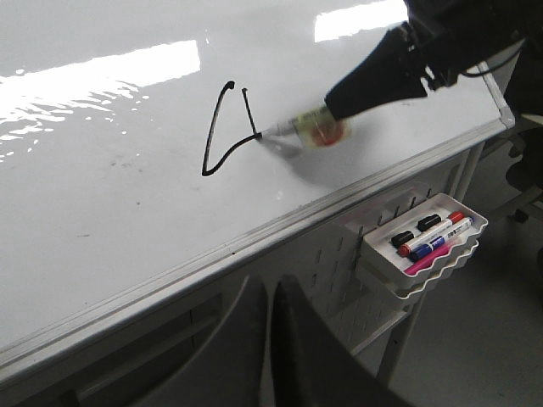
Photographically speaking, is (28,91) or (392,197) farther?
(392,197)

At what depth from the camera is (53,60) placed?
1.006 feet

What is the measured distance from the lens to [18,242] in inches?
10.44

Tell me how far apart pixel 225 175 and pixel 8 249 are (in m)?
0.158

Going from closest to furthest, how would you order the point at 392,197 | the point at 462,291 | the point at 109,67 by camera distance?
the point at 109,67 → the point at 392,197 → the point at 462,291

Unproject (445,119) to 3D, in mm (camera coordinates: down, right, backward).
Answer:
(-81, 210, -511)

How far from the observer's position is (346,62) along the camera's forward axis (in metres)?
0.453

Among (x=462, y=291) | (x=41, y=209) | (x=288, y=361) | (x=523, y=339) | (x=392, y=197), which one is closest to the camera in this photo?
(x=288, y=361)

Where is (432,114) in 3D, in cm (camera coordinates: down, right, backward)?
(-8.6, 19.1, -50.2)

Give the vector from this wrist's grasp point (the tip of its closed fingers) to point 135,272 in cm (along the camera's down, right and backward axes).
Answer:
(2.7, -9.5, -17.7)

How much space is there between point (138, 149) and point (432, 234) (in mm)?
456

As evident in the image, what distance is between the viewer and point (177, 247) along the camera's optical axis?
0.311 metres

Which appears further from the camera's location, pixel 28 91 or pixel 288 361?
pixel 28 91

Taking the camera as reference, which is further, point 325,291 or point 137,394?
point 325,291

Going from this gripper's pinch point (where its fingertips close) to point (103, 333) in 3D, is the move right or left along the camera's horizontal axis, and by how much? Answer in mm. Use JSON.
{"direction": "left", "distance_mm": 108}

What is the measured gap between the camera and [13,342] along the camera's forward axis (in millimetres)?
251

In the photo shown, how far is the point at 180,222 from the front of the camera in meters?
0.317

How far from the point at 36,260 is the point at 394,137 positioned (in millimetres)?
356

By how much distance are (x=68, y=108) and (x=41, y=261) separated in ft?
0.356

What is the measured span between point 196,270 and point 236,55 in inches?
7.79

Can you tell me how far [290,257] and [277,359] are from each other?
1.290 ft

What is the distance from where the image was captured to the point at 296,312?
0.297 feet

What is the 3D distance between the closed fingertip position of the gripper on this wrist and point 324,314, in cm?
53.1

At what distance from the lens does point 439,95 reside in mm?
522

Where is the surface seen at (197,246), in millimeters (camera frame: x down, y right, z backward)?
(45, -57, -319)

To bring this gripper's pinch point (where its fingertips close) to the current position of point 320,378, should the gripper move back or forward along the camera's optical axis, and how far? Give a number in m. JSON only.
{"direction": "back", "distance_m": 0.049}

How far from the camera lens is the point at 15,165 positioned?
0.276 meters
